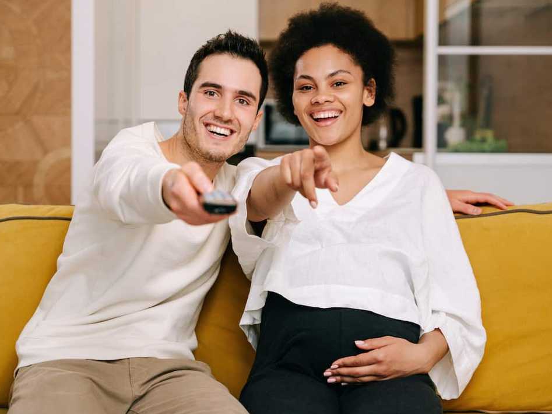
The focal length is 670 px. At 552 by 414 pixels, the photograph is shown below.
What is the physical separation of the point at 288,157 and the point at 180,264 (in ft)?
1.27

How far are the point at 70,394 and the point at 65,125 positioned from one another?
1998 mm

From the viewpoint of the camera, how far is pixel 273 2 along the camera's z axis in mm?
4834

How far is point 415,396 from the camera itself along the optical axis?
1197 mm

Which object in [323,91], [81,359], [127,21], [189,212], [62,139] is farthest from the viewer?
[127,21]

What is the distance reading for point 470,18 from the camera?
3.52 metres

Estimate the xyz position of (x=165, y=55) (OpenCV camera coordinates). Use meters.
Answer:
(-0.64, -0.87, 3.85)

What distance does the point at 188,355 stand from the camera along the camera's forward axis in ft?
4.57

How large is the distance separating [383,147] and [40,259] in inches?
148

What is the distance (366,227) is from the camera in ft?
4.57

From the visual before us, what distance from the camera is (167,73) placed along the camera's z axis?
385cm

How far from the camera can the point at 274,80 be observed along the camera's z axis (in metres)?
1.80

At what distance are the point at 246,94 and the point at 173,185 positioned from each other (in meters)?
0.58

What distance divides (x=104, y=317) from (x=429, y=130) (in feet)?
8.29

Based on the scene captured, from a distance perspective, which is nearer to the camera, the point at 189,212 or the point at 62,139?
the point at 189,212

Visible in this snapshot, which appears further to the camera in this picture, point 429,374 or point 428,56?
point 428,56

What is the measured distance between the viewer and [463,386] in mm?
1368

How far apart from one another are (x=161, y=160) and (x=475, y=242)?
0.74m

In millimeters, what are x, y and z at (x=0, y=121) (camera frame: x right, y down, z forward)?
(-1227, -380, 2959)

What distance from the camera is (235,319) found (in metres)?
1.49

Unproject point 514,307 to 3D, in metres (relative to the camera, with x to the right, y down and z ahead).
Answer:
(0.52, 0.22, 1.46)

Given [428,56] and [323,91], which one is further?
[428,56]

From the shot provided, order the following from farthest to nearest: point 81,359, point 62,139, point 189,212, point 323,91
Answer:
point 62,139 > point 323,91 > point 81,359 > point 189,212
